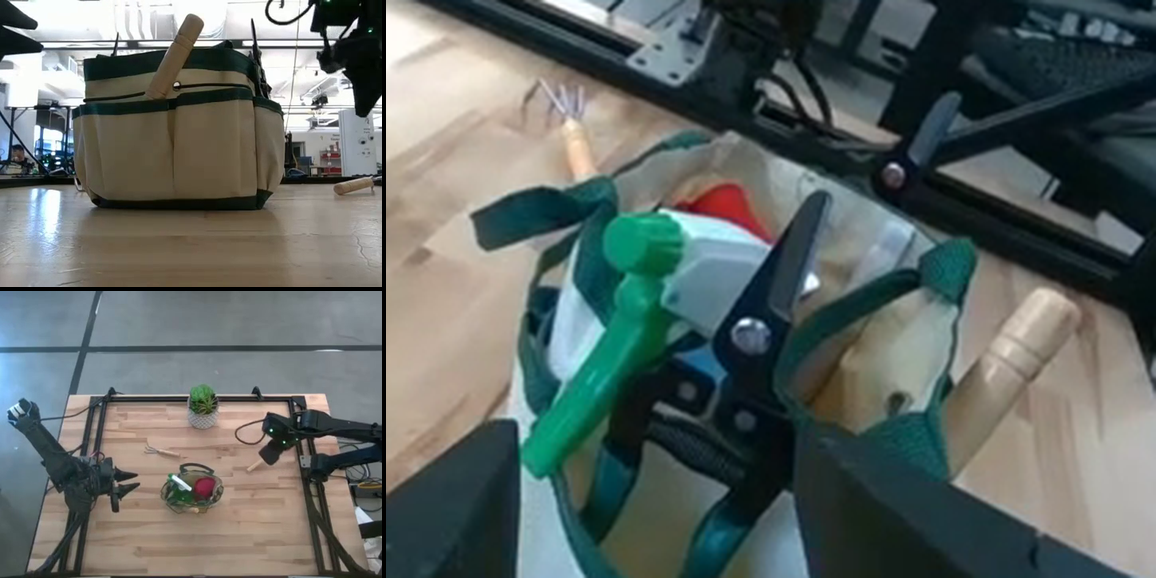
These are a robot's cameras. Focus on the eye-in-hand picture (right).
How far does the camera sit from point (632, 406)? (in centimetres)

The distance from the camera to point (632, 406) is 22.8 centimetres.

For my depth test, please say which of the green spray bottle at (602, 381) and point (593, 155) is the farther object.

As for the green spray bottle at (602, 381) and point (593, 155), the farther away is point (593, 155).

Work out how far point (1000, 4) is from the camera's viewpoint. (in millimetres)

In this image, the depth of point (1000, 4) is roughly 994 millimetres.

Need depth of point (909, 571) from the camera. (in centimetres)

Point (909, 571) appears at a camera distance of 8.1 centimetres.

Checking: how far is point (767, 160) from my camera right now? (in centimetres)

The camera sees point (767, 160) at a depth of 38.0 centimetres.

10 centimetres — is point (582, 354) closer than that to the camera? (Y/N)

N.

